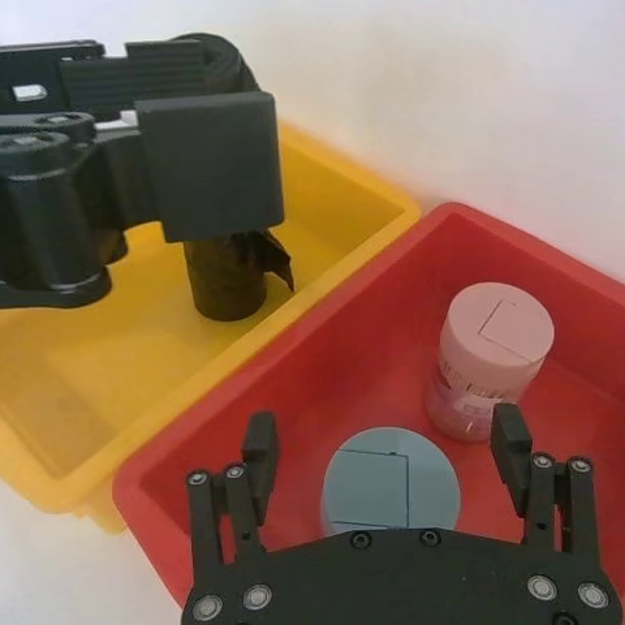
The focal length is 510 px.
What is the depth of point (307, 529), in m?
0.249
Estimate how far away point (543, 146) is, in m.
0.273
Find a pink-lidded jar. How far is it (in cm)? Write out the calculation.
Position in the image: (492, 345)
Opposite edges: (439, 347), (534, 378)
Apparent span = √((534 - 439)² + (378 - 347)²) = 100 px
Real span ≈ 4.6 cm
Distance from the camera = focal length × real span / apparent span = 510 × 4.6 / 100 = 23.5 cm
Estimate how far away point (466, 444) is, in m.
0.283
